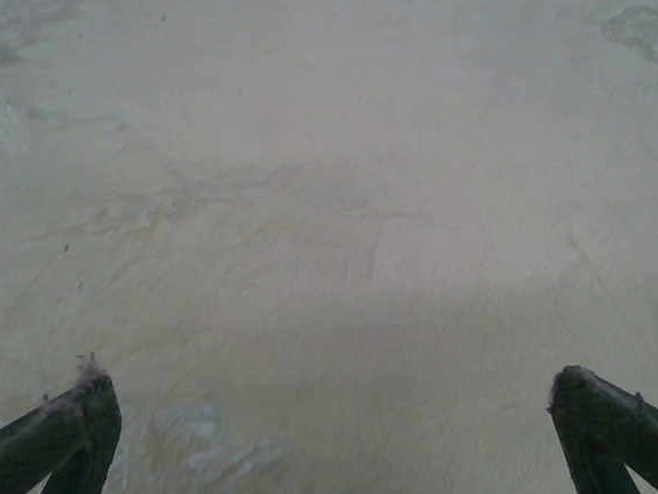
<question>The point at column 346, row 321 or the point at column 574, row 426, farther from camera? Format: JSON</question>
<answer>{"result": "point at column 346, row 321"}</answer>
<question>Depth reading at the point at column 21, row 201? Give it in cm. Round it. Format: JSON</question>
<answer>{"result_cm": 19}</answer>
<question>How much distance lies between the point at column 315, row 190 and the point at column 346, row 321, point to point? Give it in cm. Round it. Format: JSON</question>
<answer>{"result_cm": 6}</answer>
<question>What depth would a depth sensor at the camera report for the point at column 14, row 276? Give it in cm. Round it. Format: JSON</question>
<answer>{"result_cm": 17}</answer>
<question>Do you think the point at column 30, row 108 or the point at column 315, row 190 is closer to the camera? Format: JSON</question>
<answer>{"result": "point at column 315, row 190"}</answer>
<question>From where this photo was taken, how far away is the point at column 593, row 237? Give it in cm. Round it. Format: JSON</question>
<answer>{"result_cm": 18}</answer>
